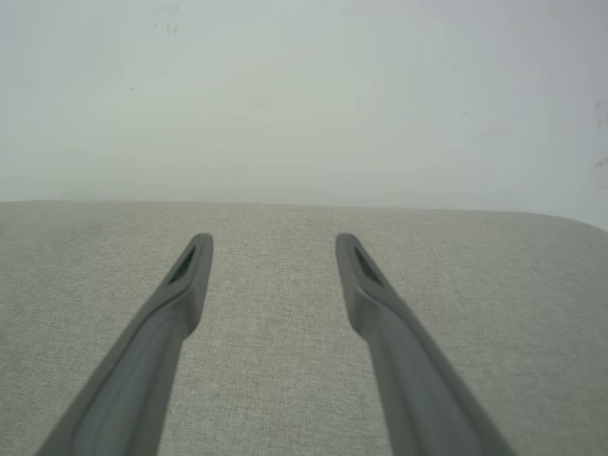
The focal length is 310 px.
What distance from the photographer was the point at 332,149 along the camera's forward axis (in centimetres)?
58.7

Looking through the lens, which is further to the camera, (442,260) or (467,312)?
(442,260)

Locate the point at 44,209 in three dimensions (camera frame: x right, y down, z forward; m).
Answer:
(-0.449, -0.031, 0.480)

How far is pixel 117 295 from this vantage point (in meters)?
0.296

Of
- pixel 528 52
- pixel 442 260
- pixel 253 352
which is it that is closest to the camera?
pixel 253 352

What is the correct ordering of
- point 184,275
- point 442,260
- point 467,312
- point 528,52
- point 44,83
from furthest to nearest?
point 44,83 → point 528,52 → point 442,260 → point 467,312 → point 184,275

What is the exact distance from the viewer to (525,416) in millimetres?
219

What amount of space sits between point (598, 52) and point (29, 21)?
37.89 inches

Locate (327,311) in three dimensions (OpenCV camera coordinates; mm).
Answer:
(21, 76, 286)

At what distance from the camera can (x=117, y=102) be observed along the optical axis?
0.564 metres

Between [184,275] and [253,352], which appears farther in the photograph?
[253,352]

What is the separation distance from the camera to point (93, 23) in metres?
0.493

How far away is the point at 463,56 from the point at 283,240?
0.413m

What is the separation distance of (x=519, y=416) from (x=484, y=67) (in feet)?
1.627

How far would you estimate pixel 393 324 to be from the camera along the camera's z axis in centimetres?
7.4

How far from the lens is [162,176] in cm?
64.2

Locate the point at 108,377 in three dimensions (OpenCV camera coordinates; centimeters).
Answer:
(-3.9, 3.0, 5.8)

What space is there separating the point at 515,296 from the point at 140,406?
13.63 inches

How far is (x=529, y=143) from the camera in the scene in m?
0.562

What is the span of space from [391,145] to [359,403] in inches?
18.32

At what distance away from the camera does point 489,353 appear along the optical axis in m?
0.257

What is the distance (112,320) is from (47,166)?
613mm

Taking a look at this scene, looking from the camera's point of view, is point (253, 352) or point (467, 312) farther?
point (467, 312)
